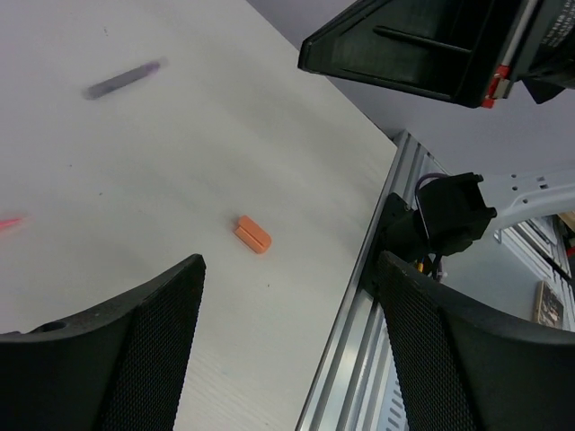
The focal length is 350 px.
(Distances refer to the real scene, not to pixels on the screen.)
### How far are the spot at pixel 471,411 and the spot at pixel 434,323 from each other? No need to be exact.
about 2 cm

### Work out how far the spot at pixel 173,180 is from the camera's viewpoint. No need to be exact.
about 37 cm

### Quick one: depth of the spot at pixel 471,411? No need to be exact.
about 7 cm

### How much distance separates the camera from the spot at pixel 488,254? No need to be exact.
about 69 cm

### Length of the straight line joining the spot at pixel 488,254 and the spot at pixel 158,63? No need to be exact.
about 66 cm

